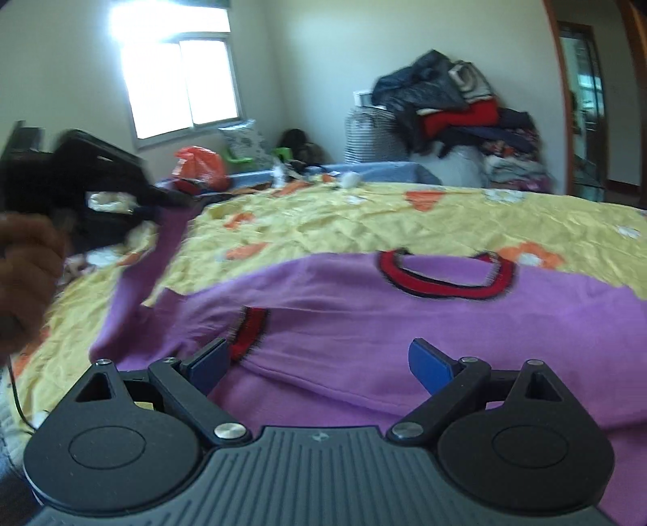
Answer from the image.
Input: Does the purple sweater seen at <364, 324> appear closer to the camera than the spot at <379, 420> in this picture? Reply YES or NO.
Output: NO
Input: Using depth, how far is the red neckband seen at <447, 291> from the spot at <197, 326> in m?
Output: about 0.26 metres
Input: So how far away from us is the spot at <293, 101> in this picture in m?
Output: about 2.77 metres
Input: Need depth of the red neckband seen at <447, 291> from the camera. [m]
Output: about 0.29 metres
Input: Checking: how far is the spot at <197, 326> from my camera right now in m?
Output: about 0.29 metres
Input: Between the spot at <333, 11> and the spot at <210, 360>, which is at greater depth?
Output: the spot at <333, 11>
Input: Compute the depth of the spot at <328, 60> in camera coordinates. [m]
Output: about 2.32 metres
